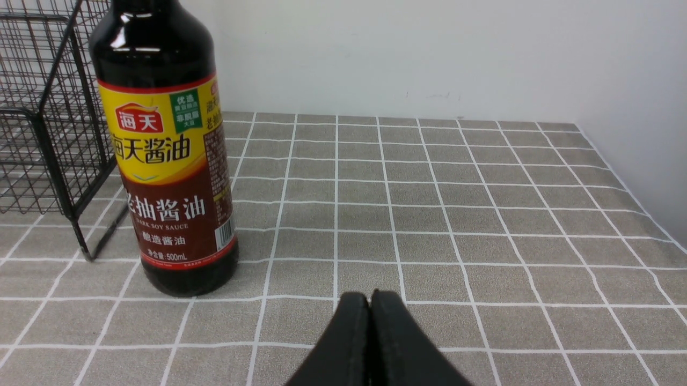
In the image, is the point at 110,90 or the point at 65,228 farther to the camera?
the point at 65,228

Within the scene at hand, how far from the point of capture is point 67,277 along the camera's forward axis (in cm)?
36.1

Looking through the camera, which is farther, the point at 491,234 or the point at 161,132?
the point at 491,234

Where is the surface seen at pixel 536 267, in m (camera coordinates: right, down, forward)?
(0.148, 0.053, 0.394)

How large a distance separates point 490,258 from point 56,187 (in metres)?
0.324

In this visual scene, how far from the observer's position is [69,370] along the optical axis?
0.297 meters

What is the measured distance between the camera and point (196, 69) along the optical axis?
259mm

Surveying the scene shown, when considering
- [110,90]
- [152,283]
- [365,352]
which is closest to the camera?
[365,352]

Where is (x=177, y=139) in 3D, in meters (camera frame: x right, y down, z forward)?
(-0.099, -0.035, 0.274)

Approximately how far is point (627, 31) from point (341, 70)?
32.3 centimetres

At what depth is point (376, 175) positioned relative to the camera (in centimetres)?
50.2

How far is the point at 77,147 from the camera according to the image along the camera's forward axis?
476 mm

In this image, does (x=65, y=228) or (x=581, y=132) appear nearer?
(x=65, y=228)

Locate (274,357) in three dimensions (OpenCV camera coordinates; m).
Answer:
(-0.050, 0.099, 0.311)

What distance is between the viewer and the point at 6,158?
0.474 meters

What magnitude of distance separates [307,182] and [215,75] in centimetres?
21.1

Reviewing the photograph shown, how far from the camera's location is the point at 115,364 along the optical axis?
30.3cm

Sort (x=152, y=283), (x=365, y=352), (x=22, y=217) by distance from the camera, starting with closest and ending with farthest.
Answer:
(x=365, y=352) < (x=152, y=283) < (x=22, y=217)

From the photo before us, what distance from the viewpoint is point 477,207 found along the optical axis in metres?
0.461

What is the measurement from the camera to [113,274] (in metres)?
0.366

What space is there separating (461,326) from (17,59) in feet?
1.821

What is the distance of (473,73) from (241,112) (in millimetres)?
285

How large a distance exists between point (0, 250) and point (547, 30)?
568mm
